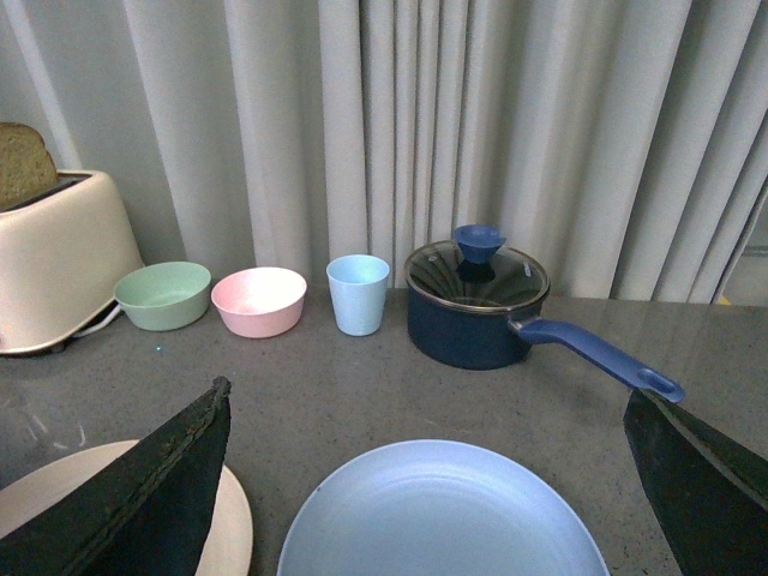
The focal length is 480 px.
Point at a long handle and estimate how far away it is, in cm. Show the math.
Location: (591, 347)
Endpoints: (523, 321), (685, 391)
Size in pixels = √((685 - 523)² + (391 - 321)²) = 176 px
True size ≈ 16.3 cm
Depth = focal length × true size / size in pixels = 480 × 16.3 / 176 = 44.5 cm
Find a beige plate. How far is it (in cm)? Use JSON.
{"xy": [41, 489], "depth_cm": 37.3}
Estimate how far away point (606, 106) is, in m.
0.58
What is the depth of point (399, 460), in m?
0.41
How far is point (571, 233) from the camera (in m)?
0.67
